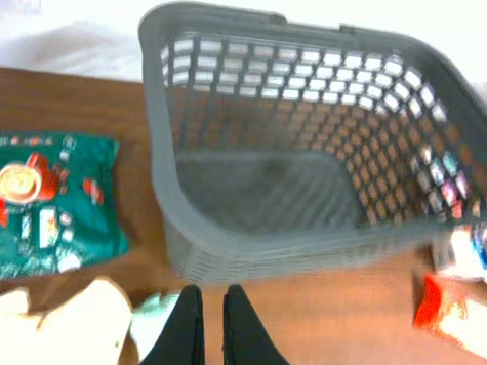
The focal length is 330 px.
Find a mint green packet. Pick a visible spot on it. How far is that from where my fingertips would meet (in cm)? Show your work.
Where the fingertips would meet: at (223, 303), depth ≈ 9.5 cm
Mint green packet: at (24, 213), depth ≈ 40.3 cm
Ahead = object depth - fingertip depth = 40.3 - 9.5 = 30.8 cm
Right of the fingertips ≈ -24.6 cm
Down from the fingertips ≈ 0.1 cm
Distance = √(ahead² + right² + down²) = √(30.8² + (-24.6)² + 0.1²) = 39.4 cm
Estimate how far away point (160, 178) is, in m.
0.24
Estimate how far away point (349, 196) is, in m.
0.62
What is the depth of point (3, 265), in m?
0.39
